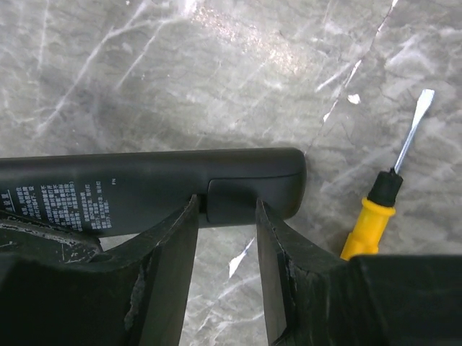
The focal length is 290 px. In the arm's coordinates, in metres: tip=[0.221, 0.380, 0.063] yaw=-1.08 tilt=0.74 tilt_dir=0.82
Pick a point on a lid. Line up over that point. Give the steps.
Lid: pixel (234, 189)
Spot straight below the gripper: (227, 205)
Error right in the picture ≈ 0.003 m
Error up in the picture ≈ 0.008 m
Picture right, in the arm's axes = (cos(yaw), sin(yaw)) = (cos(-1.08), sin(-1.08)) = (0.471, -0.882)
Picture up, in the arm's axes = (-sin(yaw), cos(yaw)) = (0.882, 0.471)
Move = error right × picture right + error up × picture up = 0.003 × (0.471, -0.882) + 0.008 × (0.882, 0.471) = (0.008, 0.001) m
Goal = tip + move = (0.221, 0.380) + (0.008, 0.001) = (0.229, 0.381) m
Length of the move = √(0.008² + 0.001²) = 0.008 m
Lined up already (within 0.02 m)? 0.008 < 0.02, so yes
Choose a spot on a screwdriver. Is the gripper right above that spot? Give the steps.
Screwdriver: pixel (369, 224)
Spot straight below the gripper: (227, 205)
Error right in the picture ≈ 0.076 m
Error up in the picture ≈ -0.017 m
Picture right, in the arm's axes = (cos(yaw), sin(yaw)) = (cos(-1.08), sin(-1.08)) = (0.471, -0.882)
Picture up, in the arm's axes = (-sin(yaw), cos(yaw)) = (0.882, 0.471)
Move = error right × picture right + error up × picture up = 0.076 × (0.471, -0.882) + (-0.017) × (0.882, 0.471) = (0.021, -0.075) m
Goal = tip + move = (0.221, 0.380) + (0.021, -0.075) = (0.242, 0.305) m
Length of the move = √(0.021² + (-0.075)²) = 0.078 m
Lined up (within 0.02 m)? 0.078 ≥ 0.02, so no
